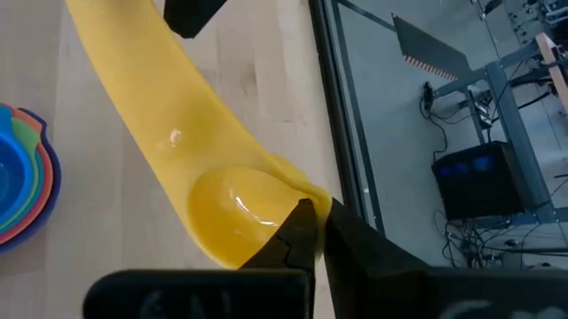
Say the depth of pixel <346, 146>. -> ~38.1 centimetres
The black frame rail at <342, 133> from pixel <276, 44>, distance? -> ~14.7 centimetres
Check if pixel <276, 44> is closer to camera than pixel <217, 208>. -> nope
